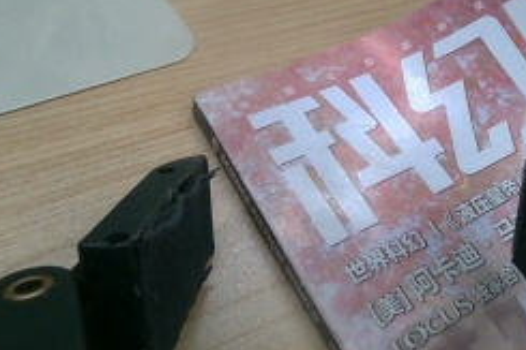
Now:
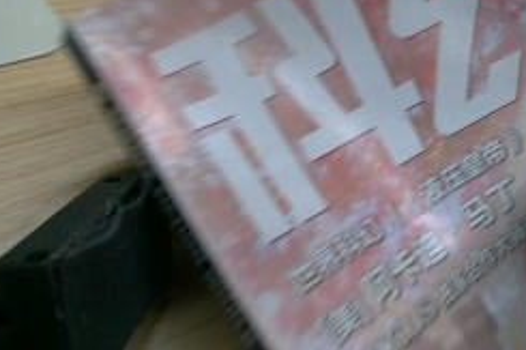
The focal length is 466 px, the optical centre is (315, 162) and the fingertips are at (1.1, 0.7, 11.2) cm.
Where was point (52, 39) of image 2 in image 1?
[184, 48]
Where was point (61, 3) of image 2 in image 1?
[190, 16]
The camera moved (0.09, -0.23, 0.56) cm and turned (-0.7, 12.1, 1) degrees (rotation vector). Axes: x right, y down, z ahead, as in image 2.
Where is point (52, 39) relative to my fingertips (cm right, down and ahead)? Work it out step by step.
Match in image 1: (184, 48)
Lens distortion: small, but the parallax is too slight for a reliable depth
Depth ≈ 12.1 cm
Right of the camera = (x − centre x) × depth / focal length = (52 − 315) × 12.1 / 466 = -6.8 cm
Down from the camera = (y − centre y) × depth / focal length = (39 − 162) × 12.1 / 466 = -3.2 cm
From the fingertips = (right, down, depth) − fingertips = (-6.8, -3.2, 12.1) − (1.1, 0.7, 11.2) = (-7.9, -3.9, 0.9) cm
Between the fingers? no
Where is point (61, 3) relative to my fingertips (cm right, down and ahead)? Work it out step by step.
Match in image 1: (190, 16)
Lens distortion: small, but the parallax is too slight for a reliable depth
Depth ≈ 12.9 cm
Right of the camera = (x − centre x) × depth / focal length = (61 − 315) × 12.9 / 466 = -7.0 cm
Down from the camera = (y − centre y) × depth / focal length = (3 − 162) × 12.9 / 466 = -4.4 cm
From the fingertips = (right, down, depth) − fingertips = (-7.0, -4.4, 12.9) − (1.1, 0.7, 11.2) = (-8.1, -5.1, 1.7) cm
Between the fingers? no
